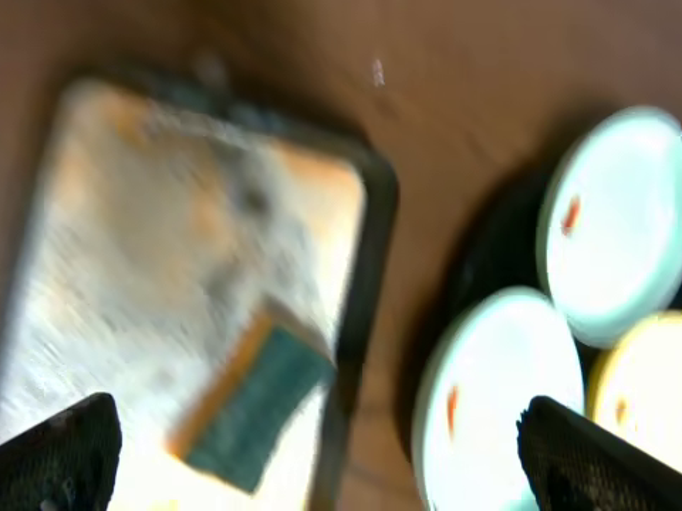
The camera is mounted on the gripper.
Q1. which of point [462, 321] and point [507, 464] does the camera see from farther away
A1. Point [507, 464] is the more distant one.

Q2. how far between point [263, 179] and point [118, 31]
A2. The distance is about 4.2 in.

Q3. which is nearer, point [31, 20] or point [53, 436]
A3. Point [53, 436] is in front.

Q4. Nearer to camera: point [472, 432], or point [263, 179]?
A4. It's point [263, 179].

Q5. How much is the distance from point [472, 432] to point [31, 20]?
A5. About 14.6 in, straight-line.

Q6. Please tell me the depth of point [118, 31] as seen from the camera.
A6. About 9.3 in from the camera.

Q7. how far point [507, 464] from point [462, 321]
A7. Looks like 5.9 in.

